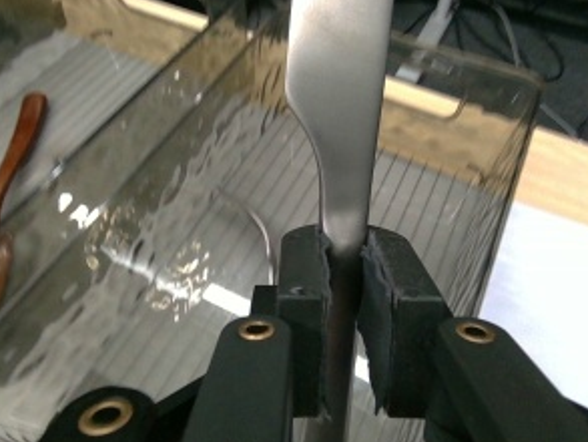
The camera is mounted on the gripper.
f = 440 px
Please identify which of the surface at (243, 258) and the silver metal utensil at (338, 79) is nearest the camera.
the silver metal utensil at (338, 79)
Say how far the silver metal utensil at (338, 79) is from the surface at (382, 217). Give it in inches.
about 7.5 inches
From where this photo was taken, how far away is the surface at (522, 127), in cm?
about 22.8 centimetres
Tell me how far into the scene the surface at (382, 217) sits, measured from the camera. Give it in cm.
about 26.7 centimetres
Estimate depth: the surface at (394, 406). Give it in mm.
about 75 millimetres
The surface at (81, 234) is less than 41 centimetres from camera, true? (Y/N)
Y
